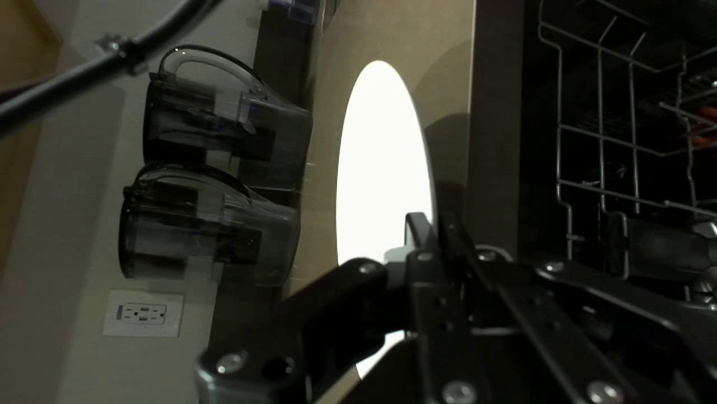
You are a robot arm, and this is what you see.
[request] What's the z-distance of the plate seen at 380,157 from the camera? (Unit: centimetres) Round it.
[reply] Roughly 26 centimetres.
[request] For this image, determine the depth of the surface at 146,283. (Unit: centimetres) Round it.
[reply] Close to 75 centimetres.
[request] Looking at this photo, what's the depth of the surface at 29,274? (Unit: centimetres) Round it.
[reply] Looks like 69 centimetres.
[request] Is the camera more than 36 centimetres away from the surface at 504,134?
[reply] no
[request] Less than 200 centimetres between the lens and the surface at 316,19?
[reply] yes
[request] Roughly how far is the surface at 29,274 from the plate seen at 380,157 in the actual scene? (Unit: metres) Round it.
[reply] approx 0.73 metres
